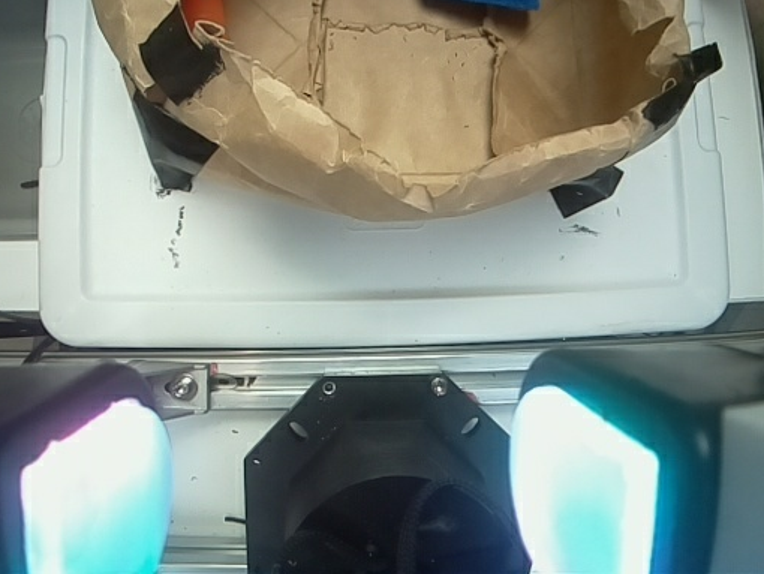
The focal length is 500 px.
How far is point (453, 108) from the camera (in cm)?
29.3
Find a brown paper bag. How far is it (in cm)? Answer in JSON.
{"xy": [358, 98], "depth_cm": 29.3}
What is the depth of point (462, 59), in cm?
29.5
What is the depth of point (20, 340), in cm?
29.6
